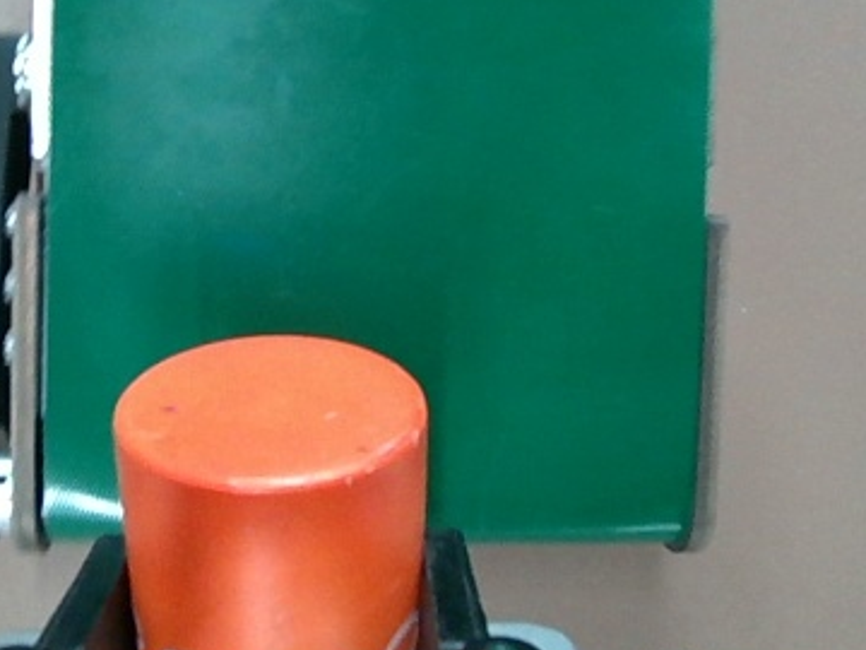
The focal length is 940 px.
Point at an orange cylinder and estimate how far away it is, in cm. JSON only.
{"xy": [270, 448], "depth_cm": 12.4}
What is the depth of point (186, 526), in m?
0.121
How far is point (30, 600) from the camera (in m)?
0.273
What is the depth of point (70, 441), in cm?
20.6
